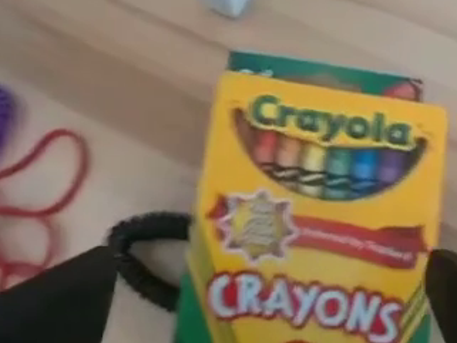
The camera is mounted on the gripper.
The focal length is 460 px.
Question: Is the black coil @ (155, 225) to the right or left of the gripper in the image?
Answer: left

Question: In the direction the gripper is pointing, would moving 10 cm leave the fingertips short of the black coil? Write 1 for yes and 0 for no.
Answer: 0

